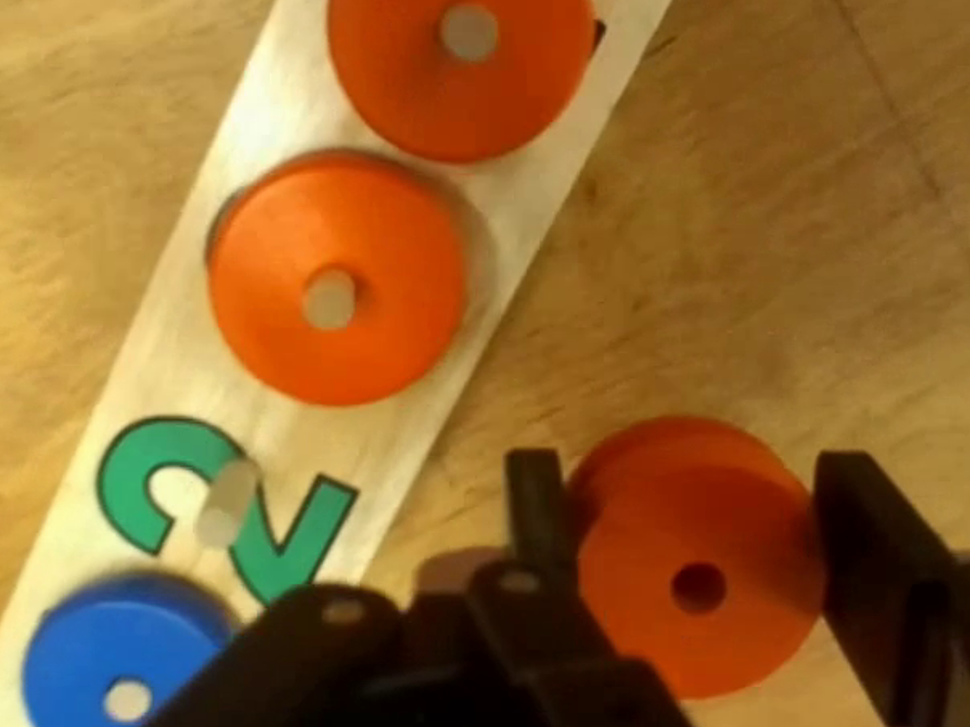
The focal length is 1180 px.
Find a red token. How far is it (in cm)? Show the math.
Location: (701, 645)
Opposite edges: (671, 417), (724, 696)
Span in pixels = √((724 - 671)² + (696 - 417)²) = 284 px
True span ≈ 3.9 cm
Depth = focal length · true span / span in pixels = 1180 · 3.9 / 284 = 16.2 cm
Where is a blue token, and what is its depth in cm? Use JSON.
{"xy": [98, 673], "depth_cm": 19.8}
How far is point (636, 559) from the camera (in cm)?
15.8
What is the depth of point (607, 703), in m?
0.10
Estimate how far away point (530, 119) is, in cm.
16.5
